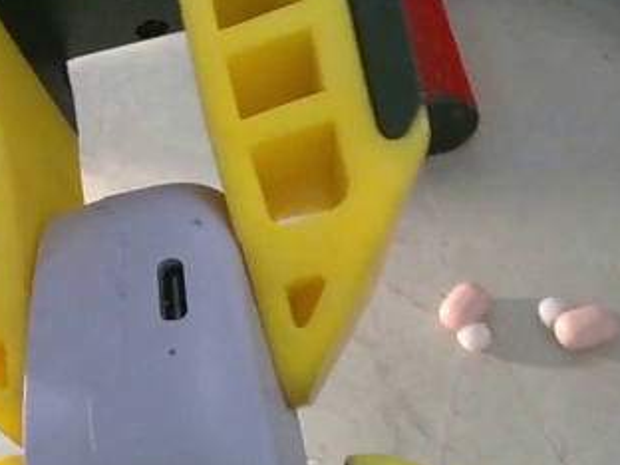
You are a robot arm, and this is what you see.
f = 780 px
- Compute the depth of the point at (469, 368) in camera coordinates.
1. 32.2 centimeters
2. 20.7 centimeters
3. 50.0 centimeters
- 1.
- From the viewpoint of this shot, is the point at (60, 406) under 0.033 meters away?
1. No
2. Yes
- 1.
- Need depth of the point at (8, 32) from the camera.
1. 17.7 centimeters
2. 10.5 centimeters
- 2.
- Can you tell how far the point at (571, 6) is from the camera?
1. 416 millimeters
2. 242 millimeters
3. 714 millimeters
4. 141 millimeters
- 1.
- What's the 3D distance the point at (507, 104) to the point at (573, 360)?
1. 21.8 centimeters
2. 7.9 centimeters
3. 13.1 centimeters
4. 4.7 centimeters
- 3.
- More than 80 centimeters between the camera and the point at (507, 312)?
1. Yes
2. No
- 2.
